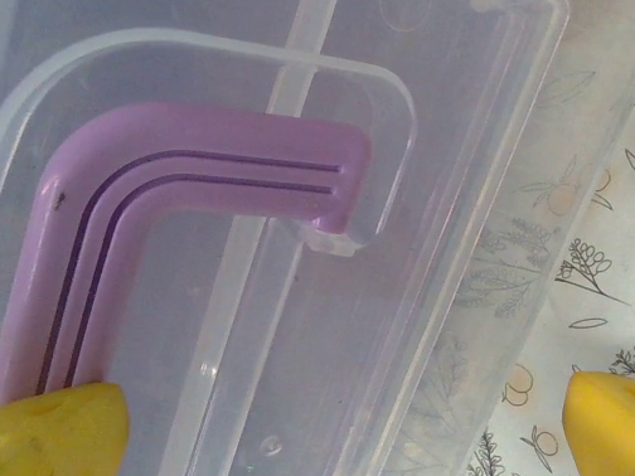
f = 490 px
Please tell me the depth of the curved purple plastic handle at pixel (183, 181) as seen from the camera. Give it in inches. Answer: roughly 3.5 in
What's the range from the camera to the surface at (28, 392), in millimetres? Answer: roughly 88 mm
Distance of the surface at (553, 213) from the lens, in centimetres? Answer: roughly 15.4 cm
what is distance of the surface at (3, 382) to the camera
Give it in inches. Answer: roughly 3.4 in
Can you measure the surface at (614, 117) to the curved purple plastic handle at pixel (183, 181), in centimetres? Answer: roughly 12.8 cm
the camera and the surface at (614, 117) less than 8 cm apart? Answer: no
